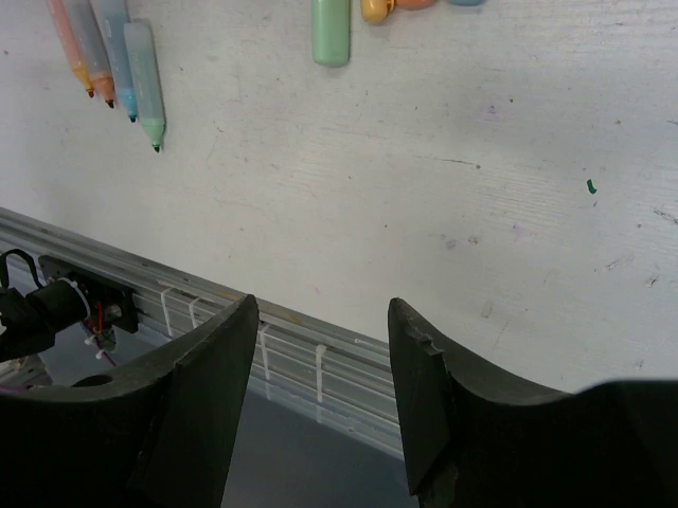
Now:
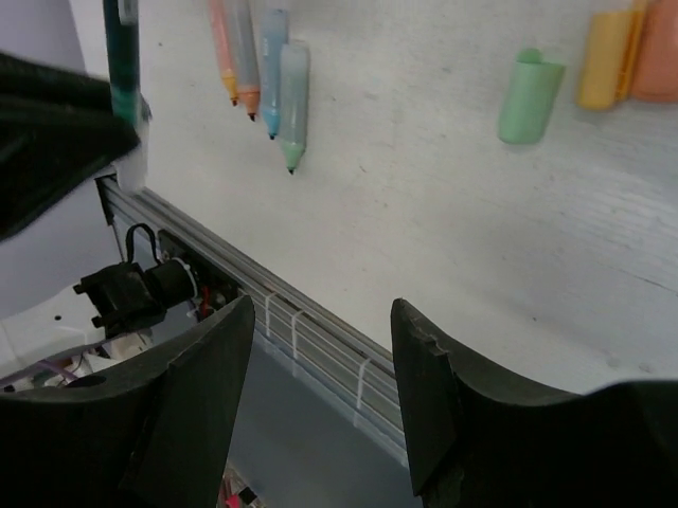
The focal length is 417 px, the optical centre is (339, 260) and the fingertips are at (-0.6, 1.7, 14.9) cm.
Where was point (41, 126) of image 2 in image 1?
out of view
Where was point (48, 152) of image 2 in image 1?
out of view
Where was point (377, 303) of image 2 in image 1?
[262, 260]
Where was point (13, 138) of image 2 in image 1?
out of view
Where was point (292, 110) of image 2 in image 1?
[146, 87]
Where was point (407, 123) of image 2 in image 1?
[246, 75]
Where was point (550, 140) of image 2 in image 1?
[356, 59]
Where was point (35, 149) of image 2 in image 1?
out of view
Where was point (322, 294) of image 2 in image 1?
[210, 269]
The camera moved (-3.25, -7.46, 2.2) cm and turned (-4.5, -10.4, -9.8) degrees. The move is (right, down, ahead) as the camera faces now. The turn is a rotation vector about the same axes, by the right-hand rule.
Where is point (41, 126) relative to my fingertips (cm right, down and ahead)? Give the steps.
Same point in image 1: out of view, so can't triangulate
Depth ≈ 14.9 cm
Right of the camera ≈ -10.8 cm
Down from the camera ≈ -4.9 cm
From the fingertips = (right, down, depth) − fingertips = (-10.8, -4.9, 14.9) − (-0.6, 1.7, 14.9) = (-10.2, -6.6, 0.0) cm
Would the fingertips close on that exact spot? no
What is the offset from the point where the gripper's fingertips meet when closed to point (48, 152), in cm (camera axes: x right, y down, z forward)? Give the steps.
Same point in image 1: out of view, so can't triangulate
Depth ≈ 15.7 cm
Right of the camera = (x − centre x) × depth / focal length = (48 − 339) × 15.7 / 417 = -11.0 cm
Down from the camera = (y − centre y) × depth / focal length = (152 − 260) × 15.7 / 417 = -4.1 cm
From the fingertips = (right, down, depth) − fingertips = (-11.0, -4.1, 15.7) − (-0.6, 1.7, 14.9) = (-10.4, -5.8, 0.8) cm
Would the fingertips close on that exact spot? no
